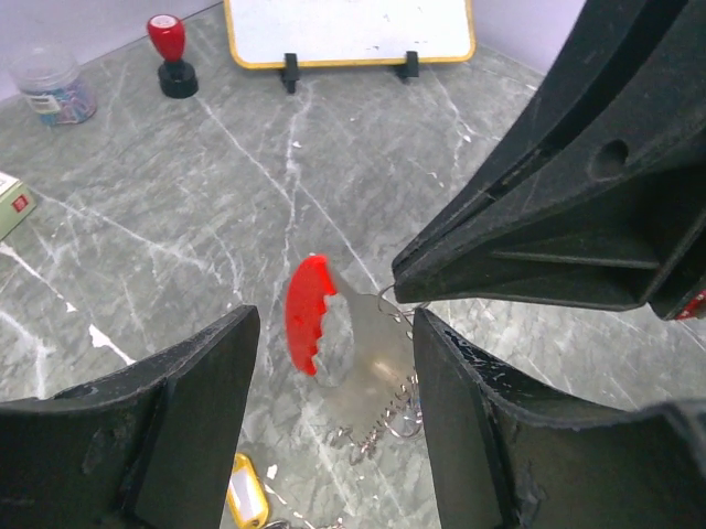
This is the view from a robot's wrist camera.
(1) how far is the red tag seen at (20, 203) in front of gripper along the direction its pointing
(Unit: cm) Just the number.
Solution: 18.6
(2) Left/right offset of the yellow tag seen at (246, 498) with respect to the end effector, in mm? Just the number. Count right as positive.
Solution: -68
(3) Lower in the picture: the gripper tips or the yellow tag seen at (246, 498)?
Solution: the yellow tag seen at (246, 498)
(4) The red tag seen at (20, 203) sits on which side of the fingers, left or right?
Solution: left
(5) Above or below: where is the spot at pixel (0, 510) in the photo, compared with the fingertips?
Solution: below
